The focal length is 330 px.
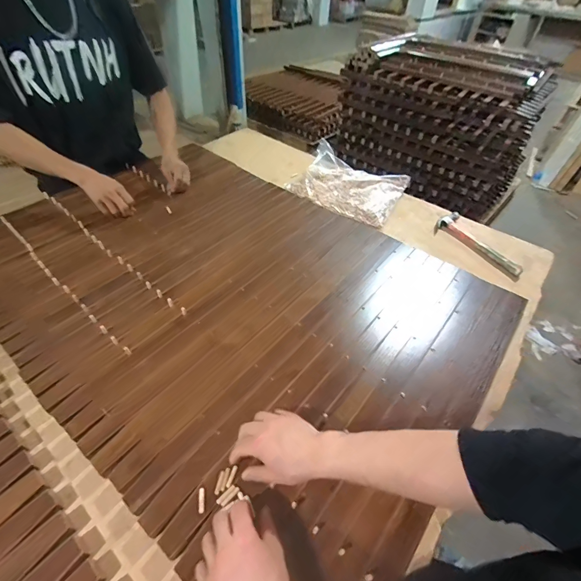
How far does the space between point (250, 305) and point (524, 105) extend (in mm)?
2117

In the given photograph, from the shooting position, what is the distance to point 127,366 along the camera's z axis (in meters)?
0.592

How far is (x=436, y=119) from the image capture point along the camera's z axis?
1855 mm

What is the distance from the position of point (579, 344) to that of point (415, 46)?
1.933 metres

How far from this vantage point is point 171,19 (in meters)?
2.200

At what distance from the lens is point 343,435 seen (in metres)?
0.419

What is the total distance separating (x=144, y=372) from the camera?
59.3 cm

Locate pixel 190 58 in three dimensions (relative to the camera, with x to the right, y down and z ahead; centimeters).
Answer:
(-72.2, -167.1, 234.7)

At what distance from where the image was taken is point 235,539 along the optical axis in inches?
14.75

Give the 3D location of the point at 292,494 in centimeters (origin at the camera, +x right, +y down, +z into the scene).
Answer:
(0.2, 28.8, 45.9)

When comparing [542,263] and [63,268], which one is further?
[542,263]

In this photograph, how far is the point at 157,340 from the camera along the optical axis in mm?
633

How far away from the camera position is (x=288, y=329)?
0.664 meters

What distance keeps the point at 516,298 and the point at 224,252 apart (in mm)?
698

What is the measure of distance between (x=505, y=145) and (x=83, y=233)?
2.101 meters

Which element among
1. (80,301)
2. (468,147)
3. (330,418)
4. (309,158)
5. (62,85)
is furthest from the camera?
(468,147)

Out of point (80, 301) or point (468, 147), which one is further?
point (468, 147)

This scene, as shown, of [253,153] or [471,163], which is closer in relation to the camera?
[253,153]

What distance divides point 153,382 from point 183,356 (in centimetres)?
6.8

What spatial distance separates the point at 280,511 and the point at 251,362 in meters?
0.243

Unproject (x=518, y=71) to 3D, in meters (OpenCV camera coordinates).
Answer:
(1.207, -1.160, 1.727)

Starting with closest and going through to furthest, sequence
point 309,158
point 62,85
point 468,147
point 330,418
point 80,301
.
point 330,418, point 80,301, point 62,85, point 309,158, point 468,147

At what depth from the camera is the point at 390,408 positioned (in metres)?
0.563
